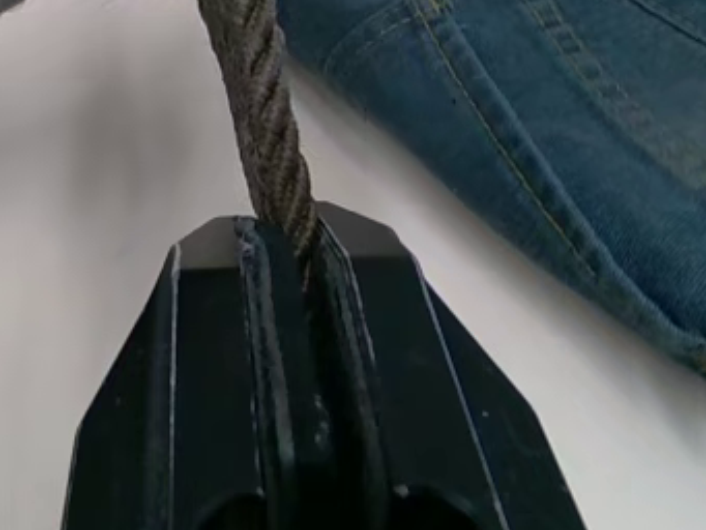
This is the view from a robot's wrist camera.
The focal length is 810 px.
Estimate depth: point column 346, row 266.
A: 7.5 cm B: 11.9 cm
Answer: A
Of point column 655, row 90 and point column 104, row 456, which one is farther from the camera?
A: point column 104, row 456 B: point column 655, row 90
Answer: B
Judging from the image, how far is point column 104, row 456 from point column 630, row 454?
A: 35.9 cm B: 70.1 cm C: 18.3 cm D: 9.4 cm
Answer: C
